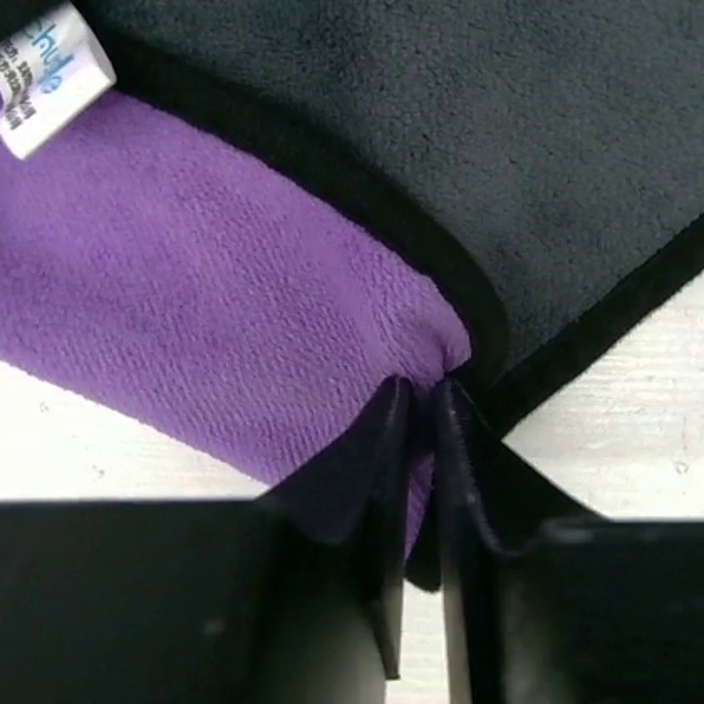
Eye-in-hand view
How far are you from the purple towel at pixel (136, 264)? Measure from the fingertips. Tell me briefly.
About 6.6 cm from the purple towel at pixel (136, 264).
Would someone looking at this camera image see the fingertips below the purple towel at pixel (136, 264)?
Yes.
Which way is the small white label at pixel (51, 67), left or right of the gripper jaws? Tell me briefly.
It's left for the small white label at pixel (51, 67).
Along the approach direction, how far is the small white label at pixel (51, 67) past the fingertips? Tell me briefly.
The small white label at pixel (51, 67): 2.5 cm.
